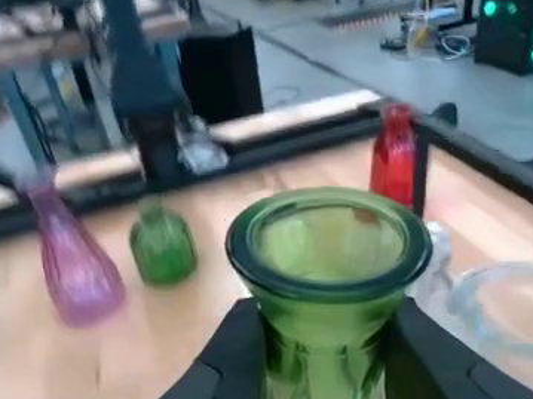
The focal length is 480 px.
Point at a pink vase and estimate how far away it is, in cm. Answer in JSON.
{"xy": [83, 278], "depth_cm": 45.1}
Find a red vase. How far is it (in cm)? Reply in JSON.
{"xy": [394, 149], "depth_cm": 53.3}
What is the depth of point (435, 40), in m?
3.97
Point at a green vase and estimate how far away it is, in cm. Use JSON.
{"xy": [162, 242], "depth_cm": 48.2}
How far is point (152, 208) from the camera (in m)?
0.49
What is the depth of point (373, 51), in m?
4.04
